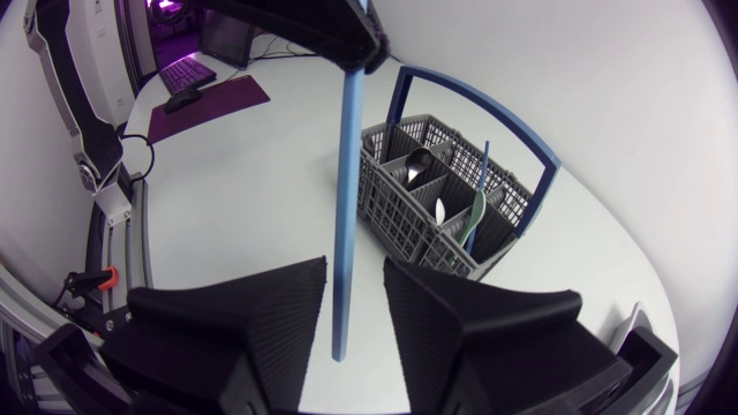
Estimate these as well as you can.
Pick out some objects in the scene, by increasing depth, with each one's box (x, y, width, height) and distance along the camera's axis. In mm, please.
1. metal spoon: [458, 190, 29, 57]; 250 mm
2. gray cutlery basket: [357, 66, 202, 214]; 255 mm
3. metal spoon: [406, 148, 26, 36]; 308 mm
4. black computer mouse: [164, 89, 38, 25]; 594 mm
5. dark red mouse pad: [148, 76, 122, 68]; 637 mm
6. black keyboard: [159, 56, 57, 39]; 764 mm
7. black monitor: [198, 10, 57, 58]; 819 mm

